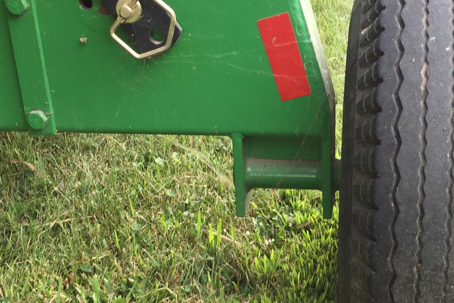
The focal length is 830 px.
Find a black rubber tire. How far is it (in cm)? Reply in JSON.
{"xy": [430, 173], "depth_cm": 101.3}
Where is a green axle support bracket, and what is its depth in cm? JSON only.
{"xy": [28, 57], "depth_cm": 117.2}
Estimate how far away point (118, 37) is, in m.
1.155
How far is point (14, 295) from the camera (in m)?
1.418
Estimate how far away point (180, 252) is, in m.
1.540
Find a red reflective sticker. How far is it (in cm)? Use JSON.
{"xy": [284, 56], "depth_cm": 115.5}
